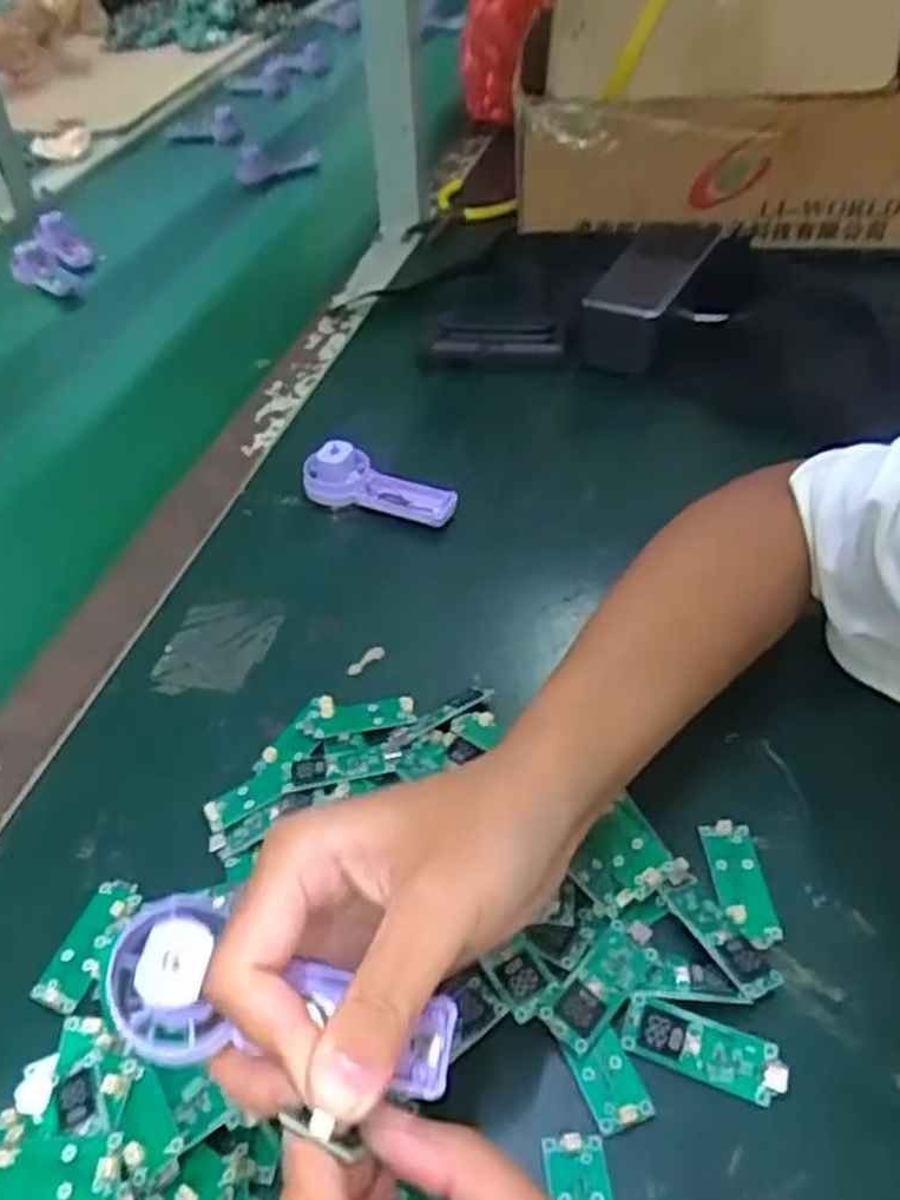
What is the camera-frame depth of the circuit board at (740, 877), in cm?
34.0
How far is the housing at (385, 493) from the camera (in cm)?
51.7
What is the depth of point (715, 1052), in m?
0.296
